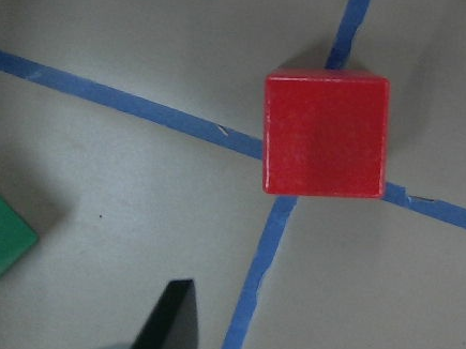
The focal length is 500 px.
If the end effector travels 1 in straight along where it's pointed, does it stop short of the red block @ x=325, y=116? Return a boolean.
true
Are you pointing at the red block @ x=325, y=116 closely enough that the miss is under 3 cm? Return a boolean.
false
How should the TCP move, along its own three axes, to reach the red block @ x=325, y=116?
left by 0.2 in / up by 2.0 in / forward by 1.7 in
